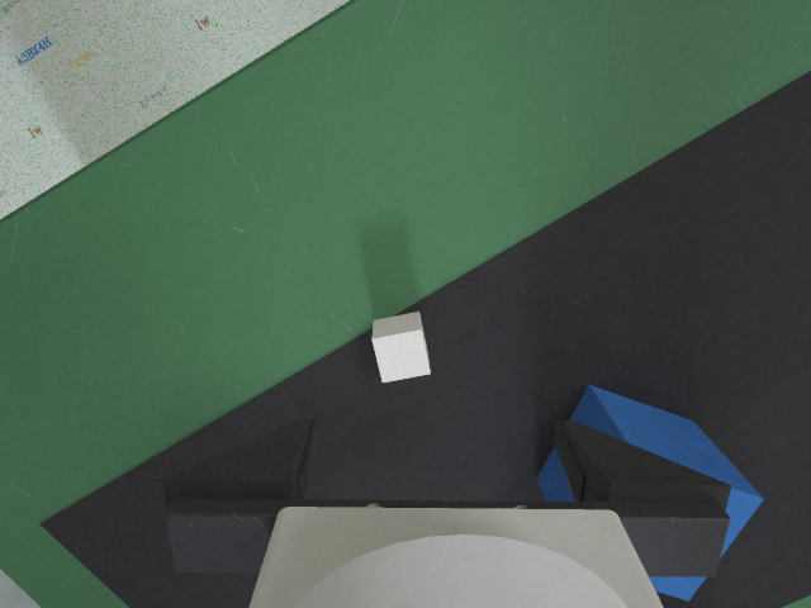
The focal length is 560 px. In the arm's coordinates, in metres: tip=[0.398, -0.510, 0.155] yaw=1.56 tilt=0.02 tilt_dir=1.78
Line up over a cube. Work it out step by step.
Cube: at (401, 347)
Going straight down, the gripper lands at: (422, 313)
Gap right in the picture ≈ -0.011 m
Gap up in the picture ≈ -0.007 m
Picture right, in the arm's axes = (cos(yaw), sin(yaw)) = (cos(1.56), sin(1.56)) = (0.011, 1.000)
Picture up, in the arm's axes = (-sin(yaw), cos(yaw)) = (-1.000, 0.011)
Move = gap right × picture right + gap up × picture up = -0.011 × (0.011, 1.000) + (-0.007) × (-1.000, 0.011) = (0.007, -0.011) m
Target = tip + move = (0.398, -0.510) + (0.007, -0.011) = (0.405, -0.521) m
Distance to move = √(0.007² + (-0.011)²) = 0.013 m
Lined up before the move (within 0.02 m)? 0.013 < 0.02, so yes
